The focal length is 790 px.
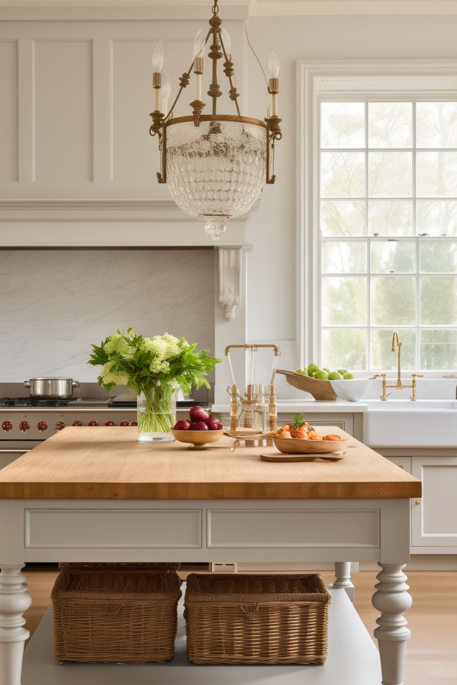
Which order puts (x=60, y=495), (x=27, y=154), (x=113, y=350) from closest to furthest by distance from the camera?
(x=60, y=495), (x=113, y=350), (x=27, y=154)

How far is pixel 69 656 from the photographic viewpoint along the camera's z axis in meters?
2.66

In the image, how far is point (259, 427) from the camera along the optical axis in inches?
124

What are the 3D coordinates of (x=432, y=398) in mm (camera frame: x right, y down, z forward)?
(1284, 351, 4953)

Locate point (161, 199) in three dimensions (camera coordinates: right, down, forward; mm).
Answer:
(-387, -830, 4629)

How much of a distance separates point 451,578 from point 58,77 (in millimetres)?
3669

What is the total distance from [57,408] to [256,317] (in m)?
1.37

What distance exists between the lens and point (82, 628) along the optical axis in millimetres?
2659

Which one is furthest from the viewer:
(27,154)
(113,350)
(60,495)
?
(27,154)

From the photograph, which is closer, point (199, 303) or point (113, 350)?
point (113, 350)

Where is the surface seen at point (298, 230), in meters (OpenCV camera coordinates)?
(0.44, -0.70, 4.99)

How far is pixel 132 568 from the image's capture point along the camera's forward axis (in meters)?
3.16

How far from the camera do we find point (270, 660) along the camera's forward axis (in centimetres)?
263

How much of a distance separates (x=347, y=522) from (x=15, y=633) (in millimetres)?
1030

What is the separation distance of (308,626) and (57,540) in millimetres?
903

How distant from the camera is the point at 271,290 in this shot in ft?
16.5

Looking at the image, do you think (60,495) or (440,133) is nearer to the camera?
(60,495)

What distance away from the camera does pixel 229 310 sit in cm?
477

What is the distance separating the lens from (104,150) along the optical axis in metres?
4.75

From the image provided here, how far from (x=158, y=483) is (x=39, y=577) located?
7.51 ft

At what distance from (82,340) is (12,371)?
48 cm

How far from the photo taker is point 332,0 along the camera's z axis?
4939 mm

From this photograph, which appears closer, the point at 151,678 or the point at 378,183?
the point at 151,678
